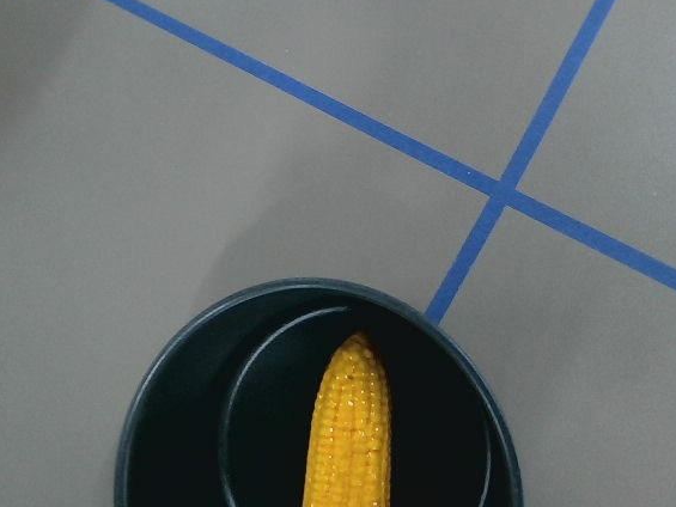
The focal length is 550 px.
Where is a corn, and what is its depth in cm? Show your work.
Pixel: (347, 437)
Edges: (312, 419), (389, 421)
Span in the image = sqrt((389 - 312)**2 + (421 - 419)**2) = 77 px
Physical span ~ 3.8 cm
Distance from the camera = focal length * physical span / span in the image = 550 * 3.8 / 77 = 27.1 cm
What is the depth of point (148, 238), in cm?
35.5
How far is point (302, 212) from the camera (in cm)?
33.7
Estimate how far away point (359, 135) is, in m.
0.338
